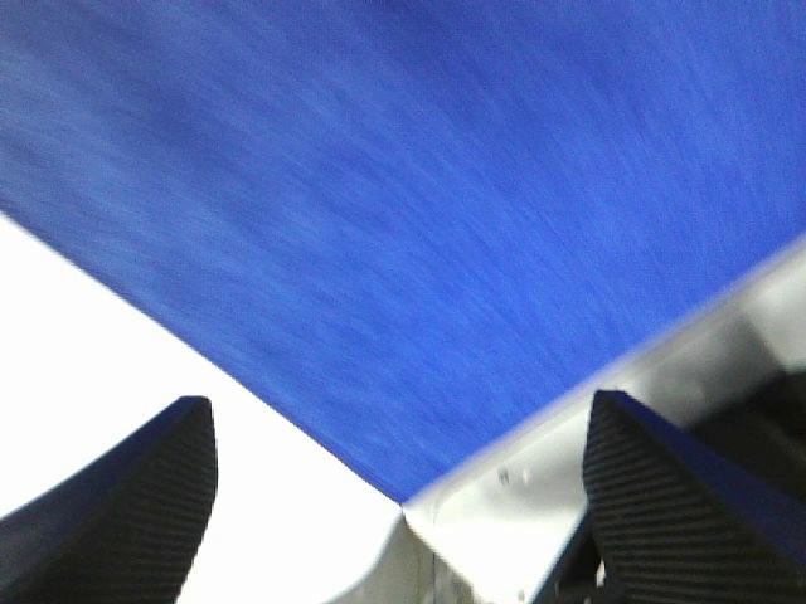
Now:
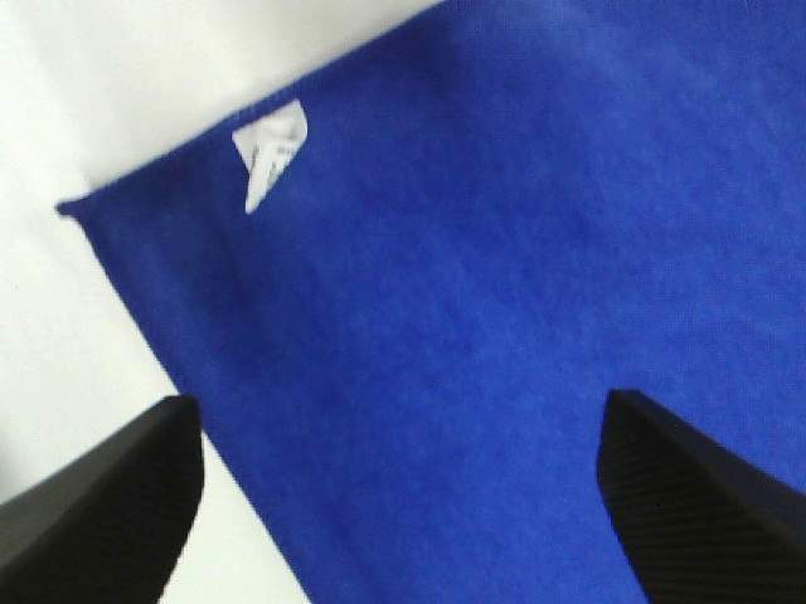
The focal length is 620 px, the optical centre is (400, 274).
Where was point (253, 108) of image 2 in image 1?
out of view
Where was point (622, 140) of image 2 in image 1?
out of view
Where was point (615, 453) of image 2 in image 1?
on the gripper
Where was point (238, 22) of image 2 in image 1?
out of view
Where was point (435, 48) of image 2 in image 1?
out of view
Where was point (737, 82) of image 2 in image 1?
out of view
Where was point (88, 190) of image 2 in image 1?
out of view
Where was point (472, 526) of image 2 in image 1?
[88, 19]
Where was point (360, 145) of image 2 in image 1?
out of view
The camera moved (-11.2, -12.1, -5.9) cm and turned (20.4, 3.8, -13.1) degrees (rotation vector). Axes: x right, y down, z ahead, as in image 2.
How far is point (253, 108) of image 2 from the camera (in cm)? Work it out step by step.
In image 1: out of view, so can't triangulate
Estimated depth ≈ 21.0 cm
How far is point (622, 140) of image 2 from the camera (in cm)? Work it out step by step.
In image 1: out of view, so can't triangulate
Estimated depth ≈ 22.4 cm
